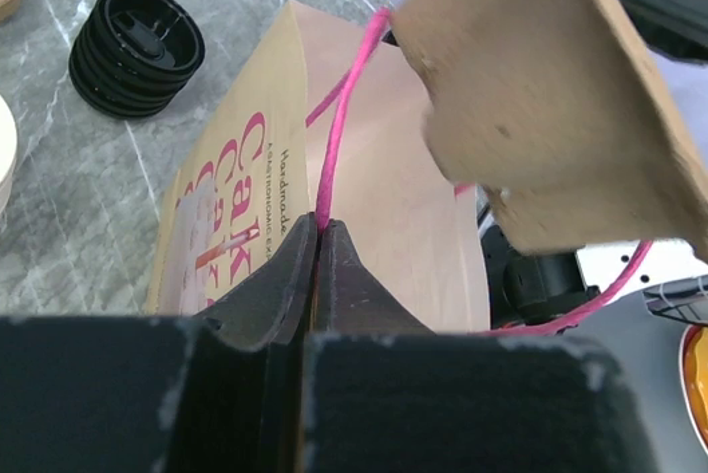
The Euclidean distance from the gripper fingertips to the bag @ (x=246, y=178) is 9.8 cm.
